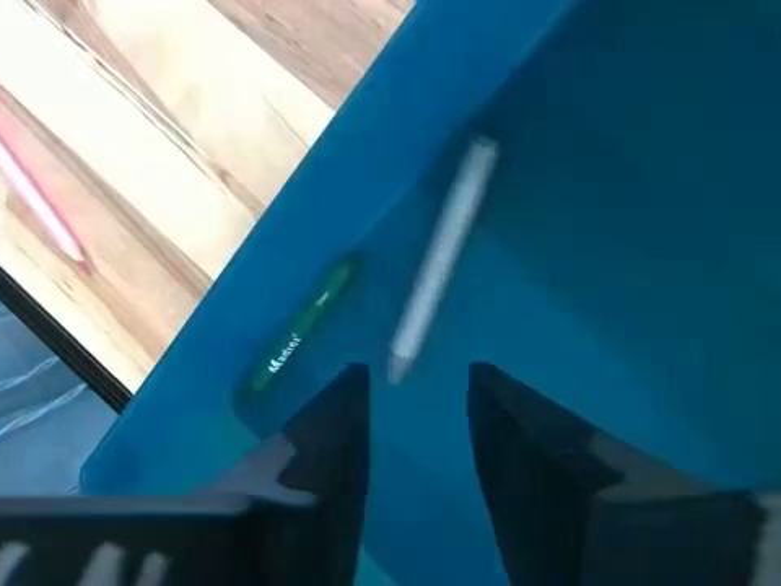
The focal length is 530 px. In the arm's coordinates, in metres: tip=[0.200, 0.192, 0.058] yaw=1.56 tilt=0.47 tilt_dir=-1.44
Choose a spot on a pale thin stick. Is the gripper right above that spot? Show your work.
Pale thin stick: pixel (441, 258)
Where the gripper would land: (506, 276)
Offset right in the picture ≈ -0.019 m
Offset up in the picture ≈ 0.005 m
Picture right, in the arm's axes = (cos(yaw), sin(yaw)) = (cos(1.56), sin(1.56)) = (0.011, 1.000)
Picture up, in the arm's axes = (-sin(yaw), cos(yaw)) = (-1.000, 0.011)
Move = offset right × picture right + offset up × picture up = -0.019 × (0.011, 1.000) + 0.005 × (-1.000, 0.011) = (-0.005, -0.019) m
Goal = tip + move = (0.200, 0.192) + (-0.005, -0.019) = (0.195, 0.173) m
Distance to move = √((-0.005)² + (-0.019)²) = 0.01965 m
Lined up (within 0.02 m)? 0.01965 < 0.02, so yes
